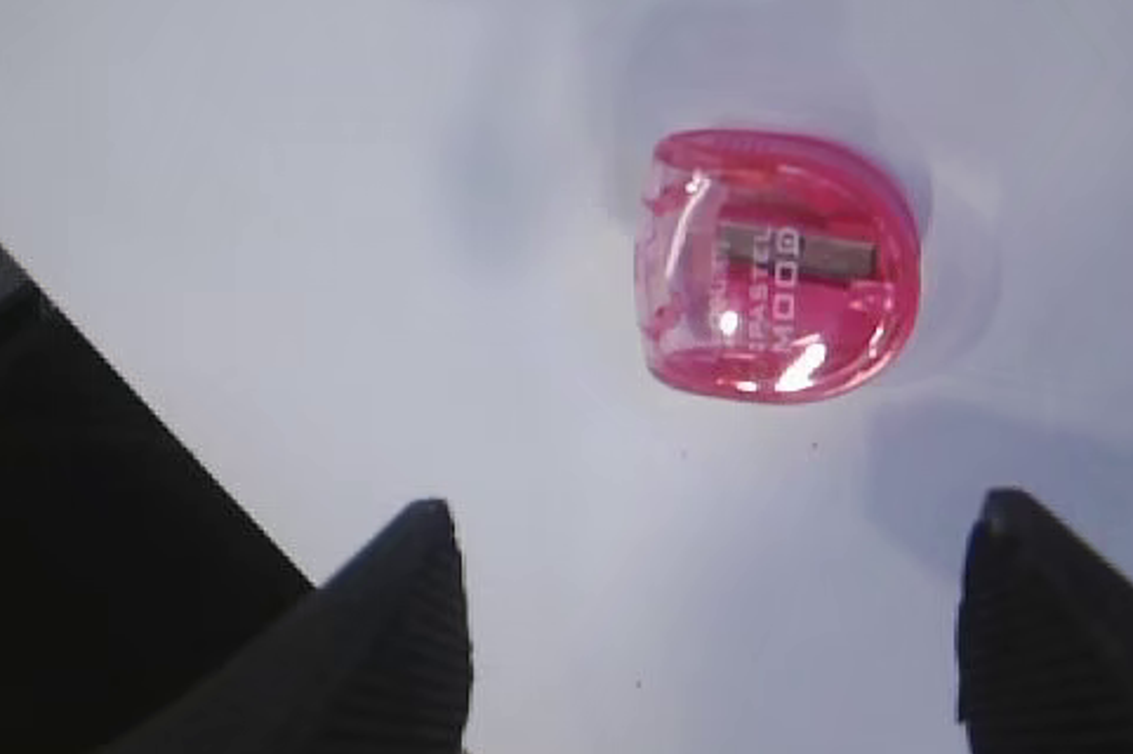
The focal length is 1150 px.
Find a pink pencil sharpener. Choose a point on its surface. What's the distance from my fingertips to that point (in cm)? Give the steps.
Where the fingertips would meet: at (704, 527), depth ≈ 12.1 cm
Pink pencil sharpener: at (776, 269), depth ≈ 16.1 cm
Ahead = object depth - fingertip depth = 16.1 - 12.1 = 4.0 cm
Right of the fingertips ≈ 1.0 cm
Down from the fingertips ≈ -2.8 cm
Straight-line distance = sqrt(ahead^2 + right^2 + down^2) = sqrt(4.0^2 + 1.0^2 + (-2.8)^2) = 5.0 cm
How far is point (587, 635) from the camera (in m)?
0.204
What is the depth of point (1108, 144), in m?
0.164
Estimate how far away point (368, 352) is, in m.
0.195
